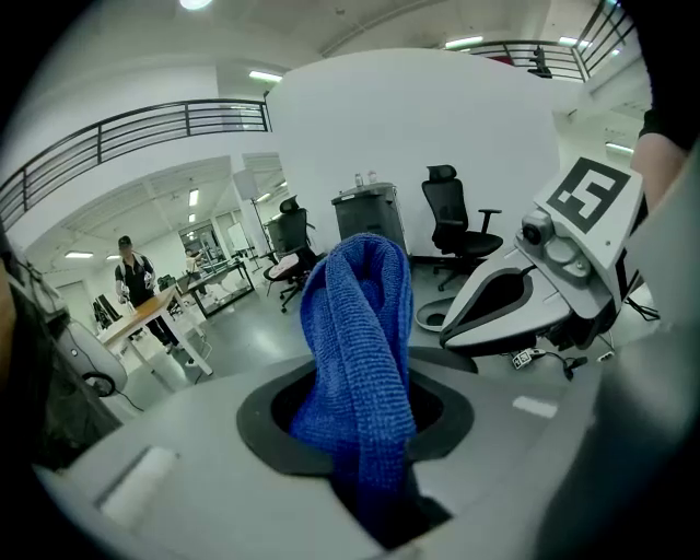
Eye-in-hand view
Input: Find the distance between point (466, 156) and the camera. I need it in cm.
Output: 128.1 cm
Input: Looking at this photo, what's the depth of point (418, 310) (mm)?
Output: 1286 mm
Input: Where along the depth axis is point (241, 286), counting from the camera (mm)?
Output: 2726 mm
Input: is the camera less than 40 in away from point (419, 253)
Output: No
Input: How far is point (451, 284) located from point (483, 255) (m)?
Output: 0.476 m
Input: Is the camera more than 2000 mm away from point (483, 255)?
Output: No
